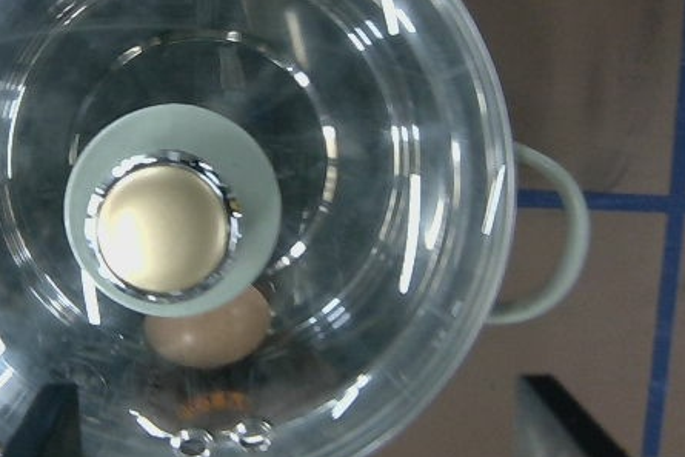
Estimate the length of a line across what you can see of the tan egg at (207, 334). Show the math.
Real size ≈ 5.5 cm
Edge pixels: (155, 350), (270, 316)
Size in the image = √((270 − 155)² + (350 − 316)²) = 120 px
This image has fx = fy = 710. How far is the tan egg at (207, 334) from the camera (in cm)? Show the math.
Depth = focal length × real size ÷ size in the image = 710 × 5.5 ÷ 120 = 32.5 cm
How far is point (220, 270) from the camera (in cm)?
20.3
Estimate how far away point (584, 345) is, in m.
0.390
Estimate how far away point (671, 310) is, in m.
0.387
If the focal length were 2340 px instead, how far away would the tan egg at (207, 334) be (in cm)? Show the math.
Depth = focal length × real size ÷ size in the image = 2340 × 5.5 ÷ 120 = 107.2 cm
